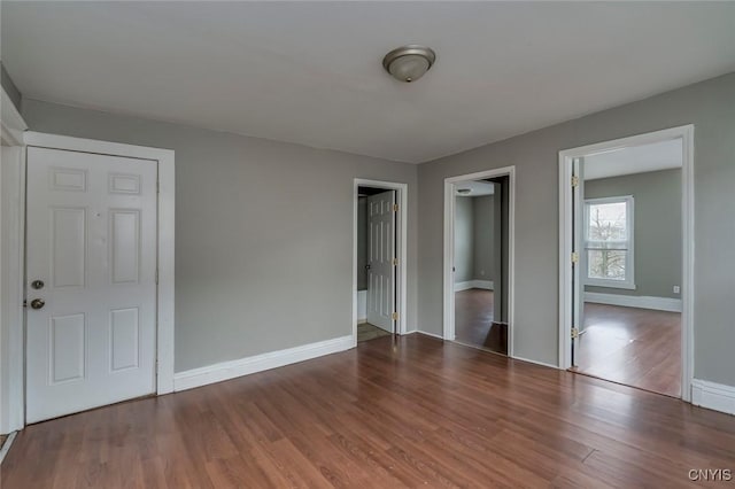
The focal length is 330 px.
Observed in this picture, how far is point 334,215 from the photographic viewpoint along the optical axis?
13.1 feet

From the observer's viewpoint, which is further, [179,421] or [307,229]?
[307,229]

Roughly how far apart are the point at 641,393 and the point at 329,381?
8.94ft

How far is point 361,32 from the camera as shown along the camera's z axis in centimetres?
176

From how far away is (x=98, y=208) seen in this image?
8.73 feet

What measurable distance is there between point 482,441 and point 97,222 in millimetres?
3348

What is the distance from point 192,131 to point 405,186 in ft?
8.93

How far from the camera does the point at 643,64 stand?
2.15 m

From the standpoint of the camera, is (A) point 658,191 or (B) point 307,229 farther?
(A) point 658,191

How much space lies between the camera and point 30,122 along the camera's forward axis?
2422mm

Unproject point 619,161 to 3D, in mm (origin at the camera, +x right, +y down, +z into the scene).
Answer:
(4178, -1380, 5398)

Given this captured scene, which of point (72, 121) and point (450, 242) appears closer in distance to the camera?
point (72, 121)

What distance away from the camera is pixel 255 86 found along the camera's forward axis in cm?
235

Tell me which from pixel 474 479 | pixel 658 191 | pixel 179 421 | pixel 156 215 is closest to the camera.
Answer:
pixel 474 479

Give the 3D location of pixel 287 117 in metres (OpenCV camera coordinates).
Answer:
(-0.72, -1.14, 2.92)

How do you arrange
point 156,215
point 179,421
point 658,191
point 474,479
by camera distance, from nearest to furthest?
point 474,479, point 179,421, point 156,215, point 658,191

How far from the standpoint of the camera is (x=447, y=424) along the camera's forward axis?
2.36 metres

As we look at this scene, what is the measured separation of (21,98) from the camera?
93.9 inches

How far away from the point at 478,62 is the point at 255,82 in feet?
4.93

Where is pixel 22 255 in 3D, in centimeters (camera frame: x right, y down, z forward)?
(-252, 8, 238)

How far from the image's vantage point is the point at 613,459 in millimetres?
1946

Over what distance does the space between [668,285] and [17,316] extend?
8.91m

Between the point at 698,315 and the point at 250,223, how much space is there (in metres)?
3.93
